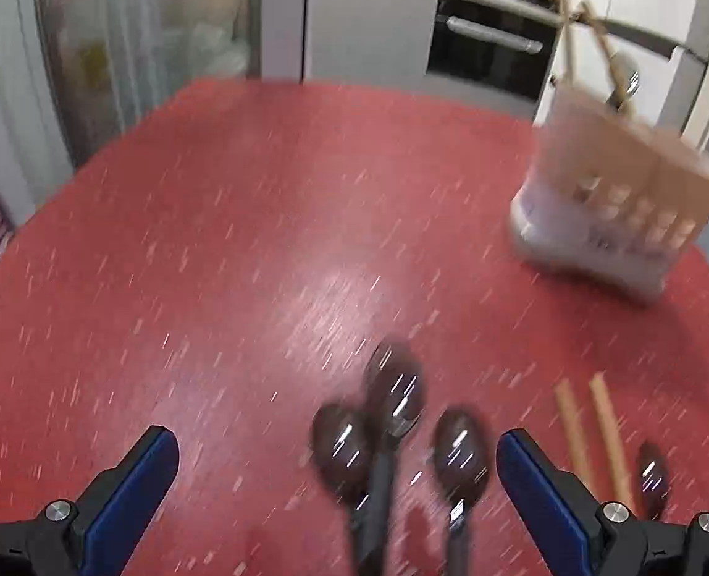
At what distance from the camera does the surface at (642, 241) appear? (Unit: cm) Just the number. -> 22.0
Which is farther out, the surface at (170, 499) or the surface at (567, 235)? -> surface at (567, 235)
For this image, is the surface at (408, 309) less than 10 cm away from the camera? Write 1 for yes and 0 for no. -> 0
I want to know how far the surface at (563, 314) is from the camera. (Unit: cm) Just the number. -> 23.9
